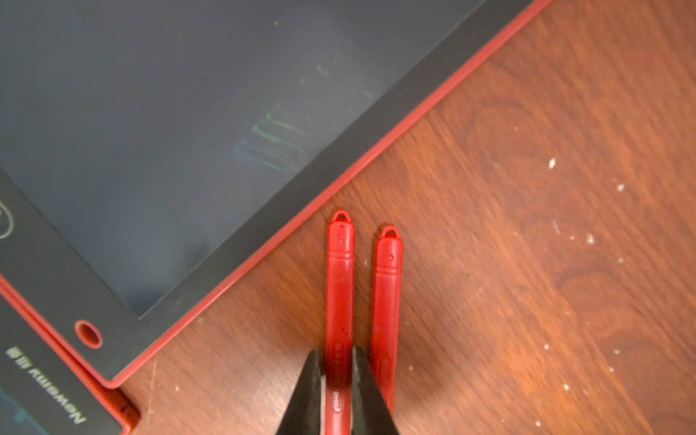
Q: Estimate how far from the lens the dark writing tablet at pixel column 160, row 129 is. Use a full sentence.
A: Looking through the camera, the dark writing tablet at pixel column 160, row 129 is about 3.2 inches away.
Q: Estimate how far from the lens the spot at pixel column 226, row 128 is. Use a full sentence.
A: Looking through the camera, the spot at pixel column 226, row 128 is about 3.2 inches away.
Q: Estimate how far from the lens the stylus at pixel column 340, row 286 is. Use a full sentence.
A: Looking through the camera, the stylus at pixel column 340, row 286 is about 3.4 inches away.
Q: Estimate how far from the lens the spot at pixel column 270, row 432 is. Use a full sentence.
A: Looking through the camera, the spot at pixel column 270, row 432 is about 3.8 inches away.
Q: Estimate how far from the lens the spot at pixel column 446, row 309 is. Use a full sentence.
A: Looking through the camera, the spot at pixel column 446, row 309 is about 3.7 inches away.
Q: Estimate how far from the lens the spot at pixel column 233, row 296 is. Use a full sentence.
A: Looking through the camera, the spot at pixel column 233, row 296 is about 3.5 inches away.
